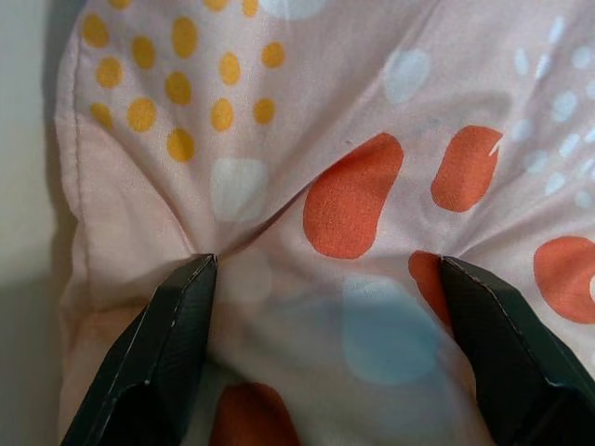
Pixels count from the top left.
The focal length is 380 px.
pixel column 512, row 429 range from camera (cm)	7.5
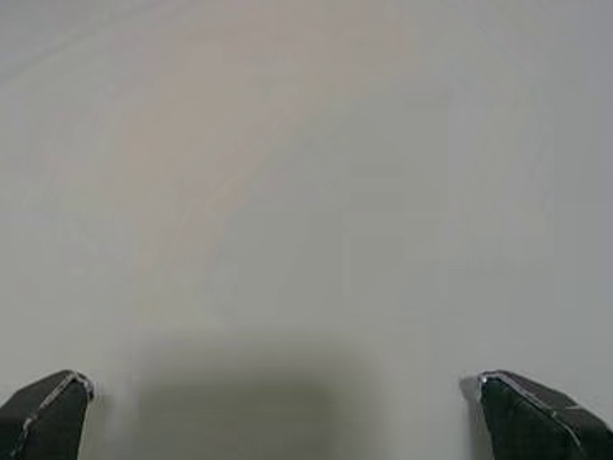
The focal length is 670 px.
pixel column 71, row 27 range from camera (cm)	16.6
